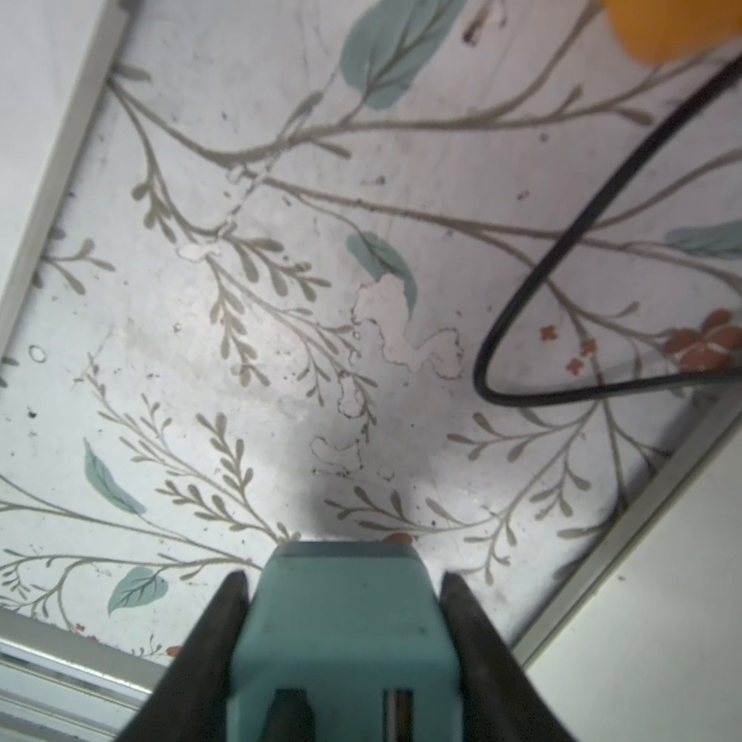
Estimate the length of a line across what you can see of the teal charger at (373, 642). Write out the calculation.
Actual size: about 3.8 cm
Opposite edges: (237, 642), (452, 642)
Size in pixels = 452 - 237 = 215 px
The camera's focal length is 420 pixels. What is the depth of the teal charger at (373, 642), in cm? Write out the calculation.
Depth = focal length * actual size / size in pixels = 420 * 3.8 / 215 = 7.4 cm
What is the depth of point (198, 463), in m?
0.123
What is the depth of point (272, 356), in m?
0.106
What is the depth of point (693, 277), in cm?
8.8
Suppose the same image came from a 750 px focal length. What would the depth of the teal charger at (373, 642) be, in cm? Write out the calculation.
Depth = focal length * actual size / size in pixels = 750 * 3.8 / 215 = 13.3 cm
